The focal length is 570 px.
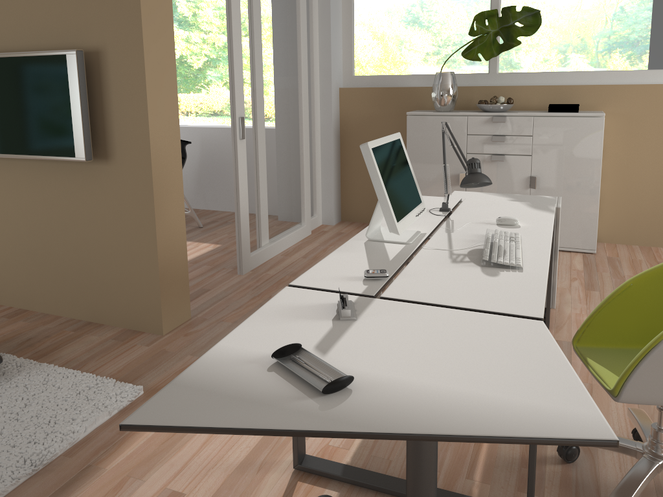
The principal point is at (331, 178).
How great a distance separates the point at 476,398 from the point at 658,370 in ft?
2.49

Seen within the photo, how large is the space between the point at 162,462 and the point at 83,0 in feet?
7.41

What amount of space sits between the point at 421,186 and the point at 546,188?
997 mm

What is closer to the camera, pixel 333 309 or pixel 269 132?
pixel 333 309

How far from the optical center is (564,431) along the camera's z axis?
109cm

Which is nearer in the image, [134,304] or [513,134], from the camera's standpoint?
[134,304]

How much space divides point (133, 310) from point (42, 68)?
139 centimetres

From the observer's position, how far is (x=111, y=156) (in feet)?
10.1

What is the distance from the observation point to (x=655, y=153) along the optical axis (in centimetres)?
450

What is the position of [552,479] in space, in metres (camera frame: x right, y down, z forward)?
(0.76, 1.04, 1.96)

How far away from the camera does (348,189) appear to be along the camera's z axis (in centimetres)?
556

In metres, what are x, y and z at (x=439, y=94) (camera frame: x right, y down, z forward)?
(0.90, -0.69, 4.74)

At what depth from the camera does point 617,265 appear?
4.17 metres

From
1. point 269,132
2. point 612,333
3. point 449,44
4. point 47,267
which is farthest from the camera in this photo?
point 449,44

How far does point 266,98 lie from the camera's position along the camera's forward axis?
14.2 feet

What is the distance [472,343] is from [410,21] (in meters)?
4.17

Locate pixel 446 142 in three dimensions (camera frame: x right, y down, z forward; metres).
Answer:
(0.96, -0.30, 4.74)

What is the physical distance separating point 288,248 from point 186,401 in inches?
139

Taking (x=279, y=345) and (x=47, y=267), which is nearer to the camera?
(x=279, y=345)

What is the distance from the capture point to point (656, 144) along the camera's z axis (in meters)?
4.49

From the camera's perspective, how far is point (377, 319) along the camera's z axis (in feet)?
5.29

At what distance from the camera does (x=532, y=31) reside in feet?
14.5

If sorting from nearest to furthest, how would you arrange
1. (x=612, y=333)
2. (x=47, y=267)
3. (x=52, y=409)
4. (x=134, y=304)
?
(x=612, y=333) < (x=52, y=409) < (x=134, y=304) < (x=47, y=267)
